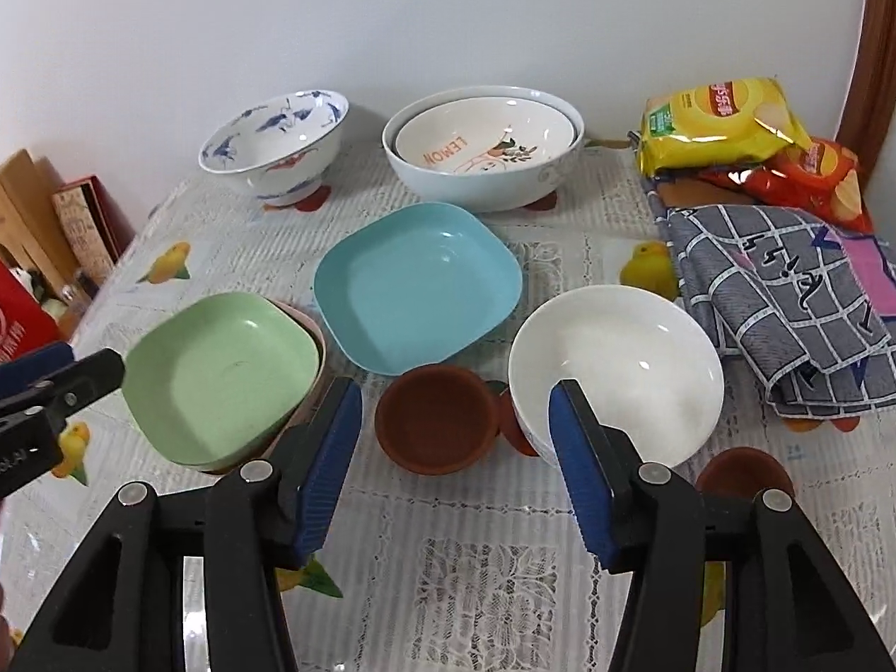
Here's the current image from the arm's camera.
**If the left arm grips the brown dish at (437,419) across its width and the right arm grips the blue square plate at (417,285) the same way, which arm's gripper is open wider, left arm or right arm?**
right arm

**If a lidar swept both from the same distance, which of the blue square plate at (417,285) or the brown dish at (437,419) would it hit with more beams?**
the blue square plate

